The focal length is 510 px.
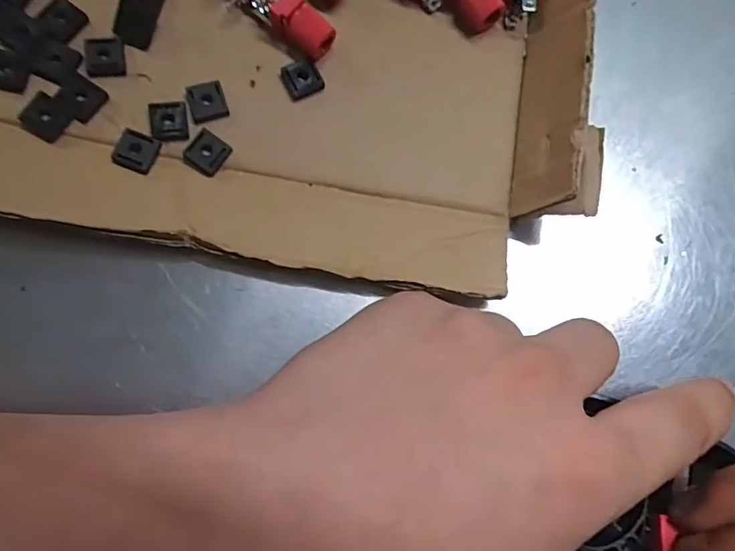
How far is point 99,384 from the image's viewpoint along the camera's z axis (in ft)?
0.718

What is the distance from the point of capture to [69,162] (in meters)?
0.181

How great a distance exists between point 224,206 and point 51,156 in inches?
2.46

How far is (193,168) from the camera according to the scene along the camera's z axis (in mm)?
188

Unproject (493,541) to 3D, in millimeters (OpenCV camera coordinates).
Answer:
(28, 58, 111)

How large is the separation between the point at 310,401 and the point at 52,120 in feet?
0.468

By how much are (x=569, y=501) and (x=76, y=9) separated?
0.746ft

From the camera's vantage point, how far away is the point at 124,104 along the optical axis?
187 mm

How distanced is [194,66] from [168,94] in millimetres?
15

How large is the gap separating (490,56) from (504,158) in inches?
1.71

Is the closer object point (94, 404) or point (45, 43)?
point (45, 43)

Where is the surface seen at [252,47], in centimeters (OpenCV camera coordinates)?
(-4.5, -8.9, 19.8)

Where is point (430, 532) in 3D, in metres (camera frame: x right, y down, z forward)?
(0.013, 0.054, 0.108)

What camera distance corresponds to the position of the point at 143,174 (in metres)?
0.185

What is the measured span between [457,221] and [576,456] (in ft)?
0.333

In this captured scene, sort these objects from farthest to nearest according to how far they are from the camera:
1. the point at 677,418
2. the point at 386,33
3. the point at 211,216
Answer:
the point at 386,33, the point at 211,216, the point at 677,418

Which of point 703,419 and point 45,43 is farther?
point 45,43

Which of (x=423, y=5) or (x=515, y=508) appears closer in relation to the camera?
(x=515, y=508)

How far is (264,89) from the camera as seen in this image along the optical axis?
7.75 inches

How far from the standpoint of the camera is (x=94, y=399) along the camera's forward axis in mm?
216

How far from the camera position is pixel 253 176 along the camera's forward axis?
192 mm

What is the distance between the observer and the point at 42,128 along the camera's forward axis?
0.181 m

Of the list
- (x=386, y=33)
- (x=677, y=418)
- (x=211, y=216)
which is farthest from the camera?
(x=386, y=33)
